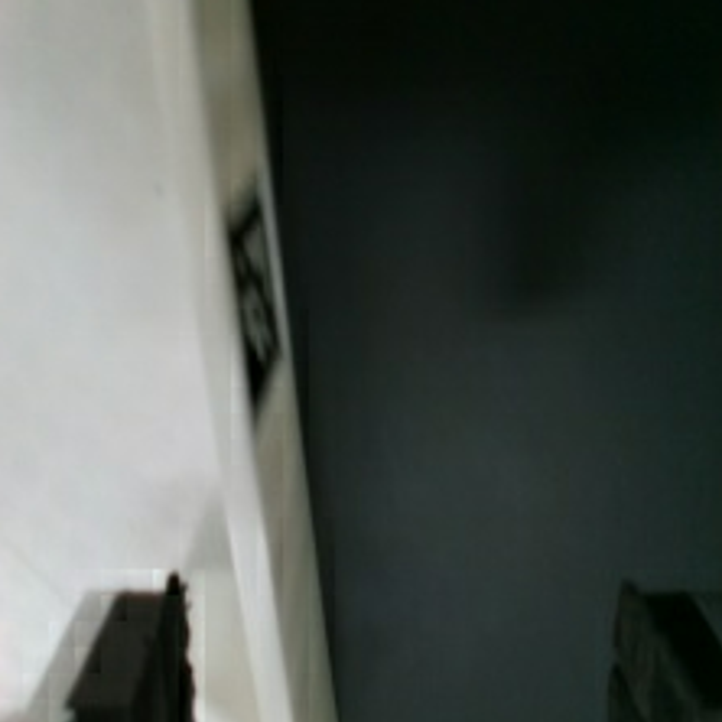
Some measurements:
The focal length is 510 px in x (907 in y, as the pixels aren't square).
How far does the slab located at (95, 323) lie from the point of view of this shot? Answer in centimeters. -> About 12.7 centimeters from the camera.
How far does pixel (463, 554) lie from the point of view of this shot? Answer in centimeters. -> About 14.2 centimeters from the camera.
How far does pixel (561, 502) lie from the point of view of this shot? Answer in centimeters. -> About 13.6 centimeters from the camera.
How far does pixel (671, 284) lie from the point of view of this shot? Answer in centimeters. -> About 12.1 centimeters from the camera.
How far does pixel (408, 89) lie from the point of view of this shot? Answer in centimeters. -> About 11.4 centimeters from the camera.
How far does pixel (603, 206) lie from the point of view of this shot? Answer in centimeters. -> About 11.8 centimeters from the camera.
